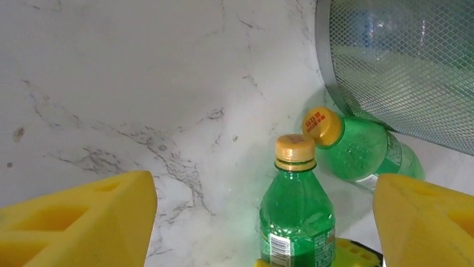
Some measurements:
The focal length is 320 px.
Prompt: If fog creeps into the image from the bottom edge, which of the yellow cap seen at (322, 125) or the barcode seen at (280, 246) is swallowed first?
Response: the barcode

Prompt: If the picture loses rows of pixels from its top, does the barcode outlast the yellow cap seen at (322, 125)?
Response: yes

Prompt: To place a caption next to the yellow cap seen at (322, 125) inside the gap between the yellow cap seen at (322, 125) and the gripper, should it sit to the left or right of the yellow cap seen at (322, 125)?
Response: left

